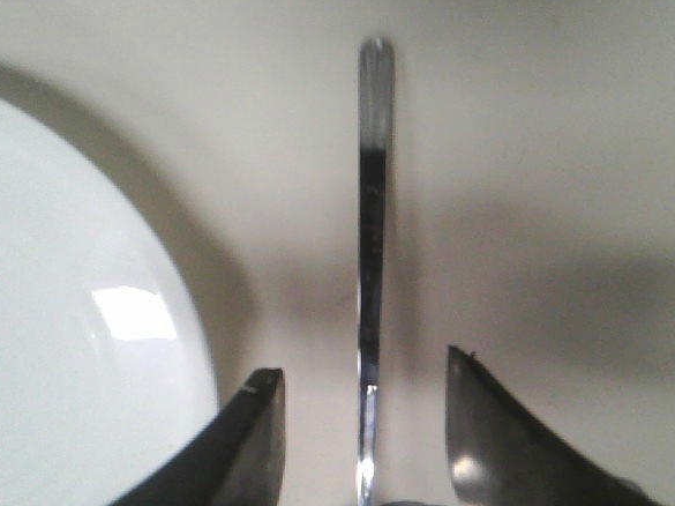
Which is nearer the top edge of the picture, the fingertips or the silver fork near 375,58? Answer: the silver fork near 375,58
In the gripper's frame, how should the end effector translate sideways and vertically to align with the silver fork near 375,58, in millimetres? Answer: 2 millimetres right; 66 millimetres up
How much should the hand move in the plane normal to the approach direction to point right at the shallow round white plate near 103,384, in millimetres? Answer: 82 millimetres left; 30 millimetres down
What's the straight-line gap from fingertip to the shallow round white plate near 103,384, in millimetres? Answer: approx. 103 millimetres
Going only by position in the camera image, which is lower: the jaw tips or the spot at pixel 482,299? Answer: the jaw tips
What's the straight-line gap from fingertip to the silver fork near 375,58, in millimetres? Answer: approx. 98 millimetres
